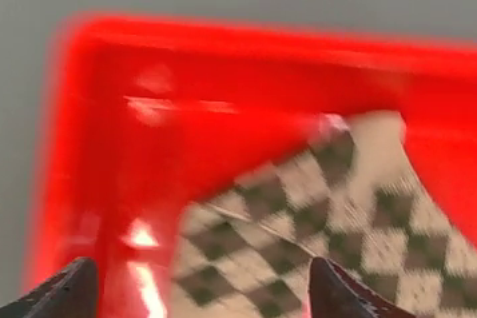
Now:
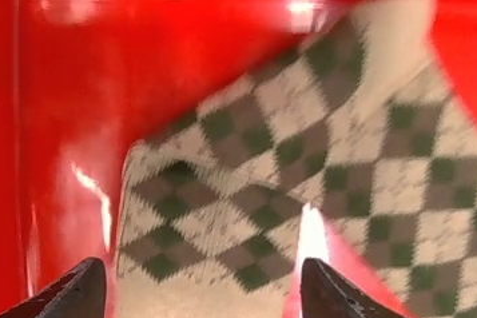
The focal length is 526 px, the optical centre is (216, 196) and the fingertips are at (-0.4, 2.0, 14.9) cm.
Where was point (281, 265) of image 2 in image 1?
[294, 302]
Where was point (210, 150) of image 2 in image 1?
[245, 212]
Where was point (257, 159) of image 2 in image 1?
[279, 221]
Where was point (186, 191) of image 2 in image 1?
[226, 240]
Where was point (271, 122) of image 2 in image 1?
[290, 195]
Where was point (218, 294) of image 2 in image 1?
out of view
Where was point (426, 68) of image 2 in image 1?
[401, 166]
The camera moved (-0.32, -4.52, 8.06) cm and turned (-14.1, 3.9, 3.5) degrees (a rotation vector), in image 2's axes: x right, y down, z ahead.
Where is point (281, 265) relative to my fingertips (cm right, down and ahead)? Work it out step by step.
Match in image 1: (294, 302)
Lens distortion: small
With the camera's turn undone = (294, 302) rotated by (14.1, -3.9, -3.5) degrees = (259, 167)
Shift in y = 167 - 265 = -98 px
Pixels from centre = 167 - 196 = -29 px
Depth = (focal length × move down - pixels from centre × move ahead) / shift = (526 × (-4.52) - (-29) × 8.06) / (-98) = (-2377.52 - (-233.74)) / (-98) = -2143.78 / (-98) = 21.9 cm
Right of the camera = (x - centre x) × depth / focal length = (281 - 216) × 21.9 / 526 = 2.7 cm
Down from the camera = (y - centre y) × depth / focal length = (265 - 196) × 21.9 / 526 = 2.9 cm
From the fingertips = (right, down, depth) - fingertips = (2.7, 2.9, 21.9) - (-0.4, 2.0, 14.9) = (3.1, 0.9, 7.0) cm
Between the fingers? no
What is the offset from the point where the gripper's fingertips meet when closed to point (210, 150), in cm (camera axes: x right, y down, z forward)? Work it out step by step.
Match in image 1: (245, 212)
Lens distortion: small
With the camera's turn undone = (245, 212) rotated by (14.1, -3.9, -3.5) degrees = (206, 80)
Shift in y = 80 - 150 = -70 px
Pixels from centre = 80 - 196 = -116 px
Depth = (focal length × move down - pixels from centre × move ahead) / shift = (526 × (-4.52) - (-116) × 8.06) / (-70) = (-2377.52 - (-934.96)) / (-70) = -1442.56 / (-70) = 20.6 cm
Right of the camera = (x - centre x) × depth / focal length = (210 - 216) × 20.6 / 526 = -0.2 cm
Down from the camera = (y - centre y) × depth / focal length = (150 - 196) × 20.6 / 526 = -1.8 cm
From the fingertips = (right, down, depth) - fingertips = (-0.2, -1.8, 20.6) - (-0.4, 2.0, 14.9) = (0.2, -3.8, 5.7) cm
Between the fingers? no
